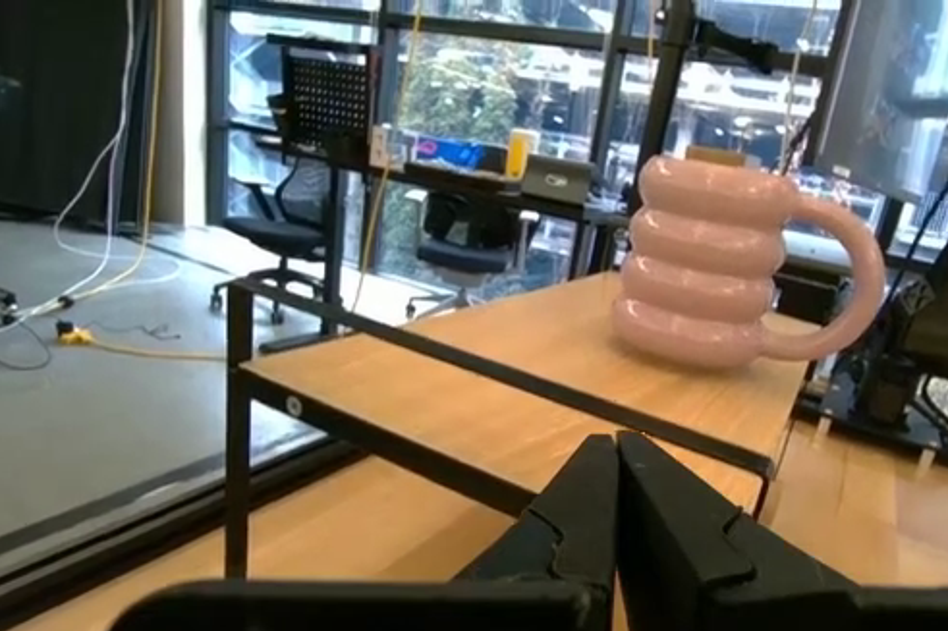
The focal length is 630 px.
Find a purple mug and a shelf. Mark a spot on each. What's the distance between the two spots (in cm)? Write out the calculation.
Purple mug: pixel (726, 265), depth ≈ 30.7 cm
Shelf: pixel (572, 357), depth ≈ 31.8 cm
Gap in the image plane ≈ 8.8 cm
Depth gap = 31.8 - 30.7 = 1.1 cm
Straight-line distance = √(gap in the image plane² + depth gap²) = √(8.8² + 1.1²) = 8.9 cm
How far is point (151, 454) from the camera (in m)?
1.590
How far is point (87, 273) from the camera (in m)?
2.703
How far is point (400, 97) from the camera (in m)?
3.294
